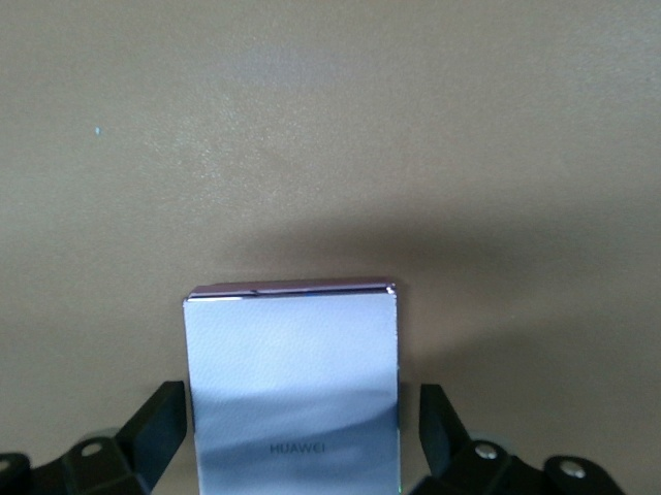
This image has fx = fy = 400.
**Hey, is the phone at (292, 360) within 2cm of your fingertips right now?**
no

